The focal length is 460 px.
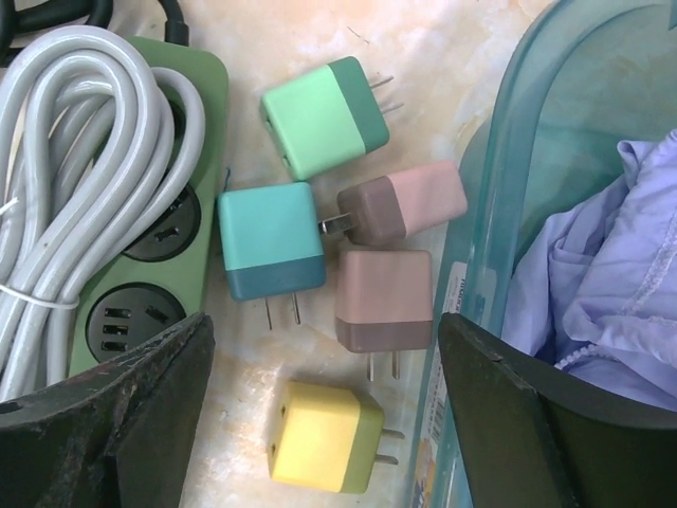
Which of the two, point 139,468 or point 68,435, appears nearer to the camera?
point 68,435

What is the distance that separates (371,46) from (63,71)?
0.137 metres

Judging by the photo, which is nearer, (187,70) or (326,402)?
(187,70)

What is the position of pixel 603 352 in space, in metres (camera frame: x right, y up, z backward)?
(0.115, -0.043, -0.195)

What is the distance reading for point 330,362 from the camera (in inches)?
8.82

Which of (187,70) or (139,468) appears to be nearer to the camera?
(139,468)

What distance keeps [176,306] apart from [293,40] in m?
0.132

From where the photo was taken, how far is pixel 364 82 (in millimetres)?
194

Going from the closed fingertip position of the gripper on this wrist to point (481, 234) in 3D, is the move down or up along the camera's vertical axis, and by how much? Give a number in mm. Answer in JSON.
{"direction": "up", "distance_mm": 28}

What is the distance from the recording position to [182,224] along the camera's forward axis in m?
0.176

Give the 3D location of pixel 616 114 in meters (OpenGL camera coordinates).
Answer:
(0.158, 0.079, -0.257)

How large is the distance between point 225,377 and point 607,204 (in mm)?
211

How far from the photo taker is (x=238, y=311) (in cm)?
21.3

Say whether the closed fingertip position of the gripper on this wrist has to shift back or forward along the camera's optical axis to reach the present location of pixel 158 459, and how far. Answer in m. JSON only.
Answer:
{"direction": "back", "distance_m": 0.049}

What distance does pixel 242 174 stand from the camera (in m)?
0.211

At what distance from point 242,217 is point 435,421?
0.118 meters

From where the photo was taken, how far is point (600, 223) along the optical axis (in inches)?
9.16

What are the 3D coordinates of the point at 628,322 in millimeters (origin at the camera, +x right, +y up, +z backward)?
(109, -26, -169)

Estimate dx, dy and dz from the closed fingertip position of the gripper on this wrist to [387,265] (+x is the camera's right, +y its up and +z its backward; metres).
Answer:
(0.024, 0.017, -0.053)

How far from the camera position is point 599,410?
6.8cm

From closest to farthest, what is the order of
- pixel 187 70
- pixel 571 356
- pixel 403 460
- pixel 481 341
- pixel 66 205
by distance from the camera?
pixel 481 341 < pixel 66 205 < pixel 187 70 < pixel 571 356 < pixel 403 460

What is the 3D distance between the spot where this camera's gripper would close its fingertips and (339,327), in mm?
65

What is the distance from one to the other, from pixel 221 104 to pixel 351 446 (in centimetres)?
15.4

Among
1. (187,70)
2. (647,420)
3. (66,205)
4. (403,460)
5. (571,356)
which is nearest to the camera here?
(647,420)

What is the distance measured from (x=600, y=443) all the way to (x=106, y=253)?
0.154 metres

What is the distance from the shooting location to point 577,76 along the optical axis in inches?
9.82

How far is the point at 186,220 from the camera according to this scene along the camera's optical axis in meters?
0.177
